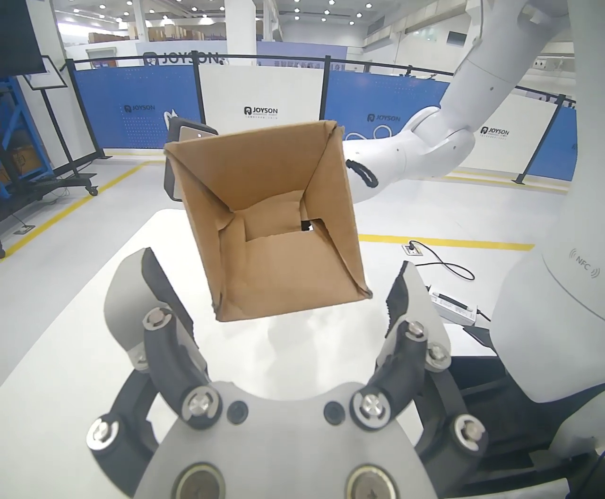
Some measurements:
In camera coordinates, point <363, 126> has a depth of 2.72 m.
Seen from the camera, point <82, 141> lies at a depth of 2.68 m.
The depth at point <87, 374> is 0.31 m.
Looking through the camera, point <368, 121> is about 2.67 m away.
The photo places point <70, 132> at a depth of 2.49 m.
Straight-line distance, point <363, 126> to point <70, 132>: 3.53 m.
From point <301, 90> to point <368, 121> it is 0.87 m.
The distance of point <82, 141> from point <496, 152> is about 5.41 m.
